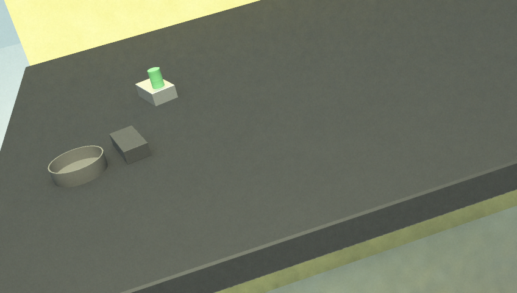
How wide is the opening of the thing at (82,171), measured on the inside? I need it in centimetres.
6.1 centimetres
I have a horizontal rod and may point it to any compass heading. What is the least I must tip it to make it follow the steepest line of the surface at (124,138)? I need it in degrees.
0°
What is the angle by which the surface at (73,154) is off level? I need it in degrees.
89°
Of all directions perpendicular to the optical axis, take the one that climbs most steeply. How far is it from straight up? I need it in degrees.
25°
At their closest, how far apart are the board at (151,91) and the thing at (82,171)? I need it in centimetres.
14.5 centimetres
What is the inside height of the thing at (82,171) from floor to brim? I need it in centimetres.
1.5 centimetres
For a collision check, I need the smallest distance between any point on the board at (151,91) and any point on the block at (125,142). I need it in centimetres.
9.4 centimetres
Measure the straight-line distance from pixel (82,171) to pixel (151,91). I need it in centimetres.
20.8 centimetres
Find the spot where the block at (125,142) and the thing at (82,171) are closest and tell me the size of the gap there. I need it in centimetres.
1.7 centimetres
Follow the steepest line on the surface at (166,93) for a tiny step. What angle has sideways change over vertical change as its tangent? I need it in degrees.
0°
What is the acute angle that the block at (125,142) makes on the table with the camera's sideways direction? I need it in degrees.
64°
